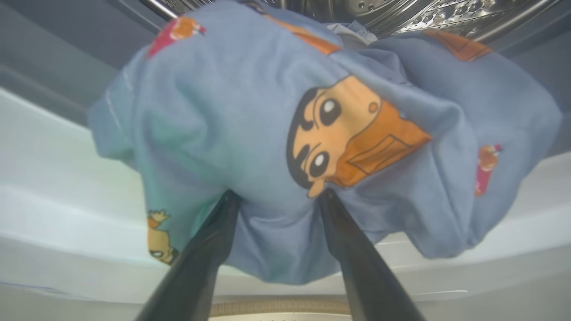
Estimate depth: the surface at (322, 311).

about 204 millimetres

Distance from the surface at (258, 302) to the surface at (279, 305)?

about 19 millimetres

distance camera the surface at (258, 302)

about 202 millimetres

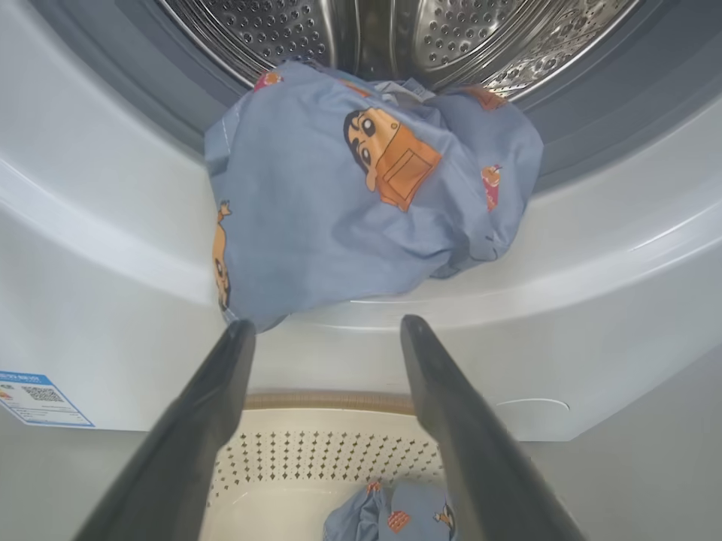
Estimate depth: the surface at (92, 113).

about 149 millimetres

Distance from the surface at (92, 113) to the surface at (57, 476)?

about 388 millimetres

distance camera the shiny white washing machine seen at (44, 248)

about 179 millimetres

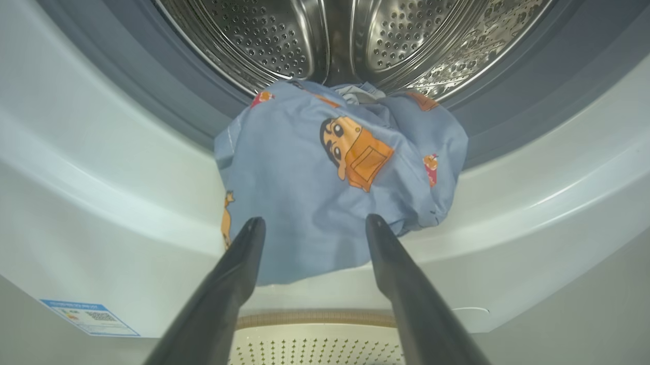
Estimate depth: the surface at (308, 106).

about 144 millimetres

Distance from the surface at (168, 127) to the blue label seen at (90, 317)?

about 302 millimetres

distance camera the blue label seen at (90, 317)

about 289 millimetres

